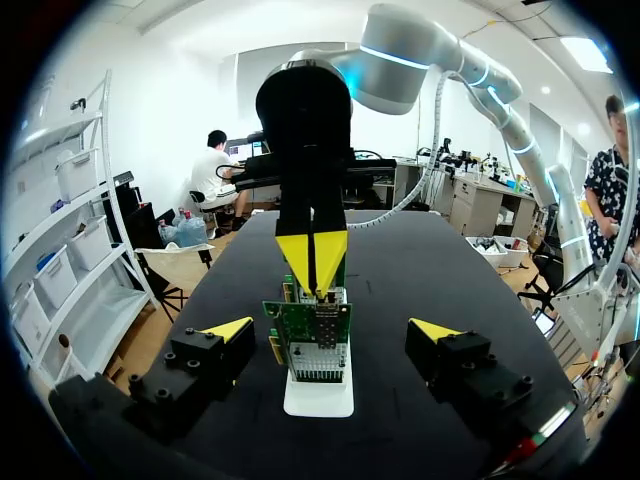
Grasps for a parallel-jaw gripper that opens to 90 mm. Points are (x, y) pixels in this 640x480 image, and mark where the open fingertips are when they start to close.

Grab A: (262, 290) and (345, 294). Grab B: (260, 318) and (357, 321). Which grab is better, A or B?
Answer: B

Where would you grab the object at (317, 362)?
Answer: [[252, 327], [364, 320]]

